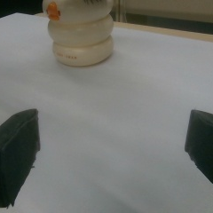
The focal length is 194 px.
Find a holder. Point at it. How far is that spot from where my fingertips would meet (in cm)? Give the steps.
Where the fingertips would meet: pixel (109, 117), depth ≈ 11.2 cm
Holder: pixel (82, 40), depth ≈ 27.7 cm
Ahead = object depth − fingertip depth = 27.7 − 11.2 = 16.5 cm
Right of the fingertips ≈ -2.7 cm
Down from the fingertips ≈ -10.1 cm
Straight-line distance = √(ahead² + right² + down²) = √(16.5² + (-2.7)² + (-10.1)²) = 19.5 cm
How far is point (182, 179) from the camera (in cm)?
15.6
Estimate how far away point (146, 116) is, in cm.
21.4
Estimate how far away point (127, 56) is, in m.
0.325
